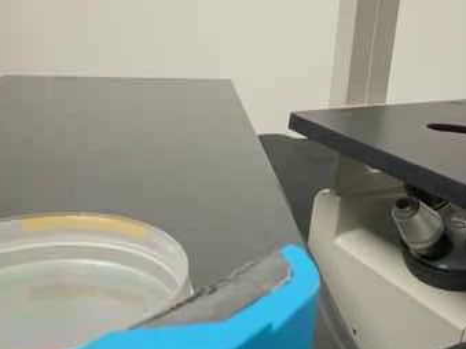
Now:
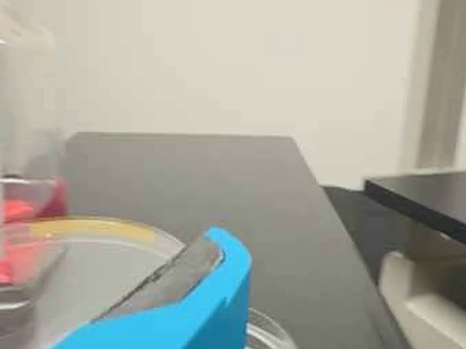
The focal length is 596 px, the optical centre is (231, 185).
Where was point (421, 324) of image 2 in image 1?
[348, 258]
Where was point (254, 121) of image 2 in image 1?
[198, 70]
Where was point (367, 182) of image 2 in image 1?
[294, 116]
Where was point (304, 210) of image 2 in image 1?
[231, 147]
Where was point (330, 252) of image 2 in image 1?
[251, 184]
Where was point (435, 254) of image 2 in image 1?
[362, 190]
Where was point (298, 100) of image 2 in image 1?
[243, 48]
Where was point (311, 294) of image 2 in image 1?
[225, 224]
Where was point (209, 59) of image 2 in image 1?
[149, 4]
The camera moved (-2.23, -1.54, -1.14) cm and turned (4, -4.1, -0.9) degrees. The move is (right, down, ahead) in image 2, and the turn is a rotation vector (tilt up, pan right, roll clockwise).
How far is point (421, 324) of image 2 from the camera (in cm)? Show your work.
In image 1: (348, 258)
Lens distortion: small
Corrected for the turn = (348, 258) rotated by (-4, 4.1, 0.9) degrees = (393, 305)
Disparity in x = 393 - 421 = -28 px
Pixels from centre = 393 - 231 = 162 px
Depth = (focal length * move right - pixels from centre * move ahead) / disparity = (596 * (-2.23) - 162 * (-1.14)) / (-28) = (-1329.08 - (-184.68)) / (-28) = -1144.4 / (-28) = 40.9 cm
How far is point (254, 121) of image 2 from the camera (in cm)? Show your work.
In image 1: (198, 70)
Lens distortion: small
Corrected for the turn = (198, 70) rotated by (-4, 4.1, 0.9) degrees = (242, 113)
Disparity in x = 242 - 254 = -12 px
Pixels from centre = 242 - 231 = 11 px
Depth = (focal length * move right - pixels from centre * move ahead) / disparity = (596 * (-2.23) - 11 * (-1.14)) / (-12) = (-1329.08 - (-12.54)) / (-12) = -1316.54 / (-12) = 109.7 cm
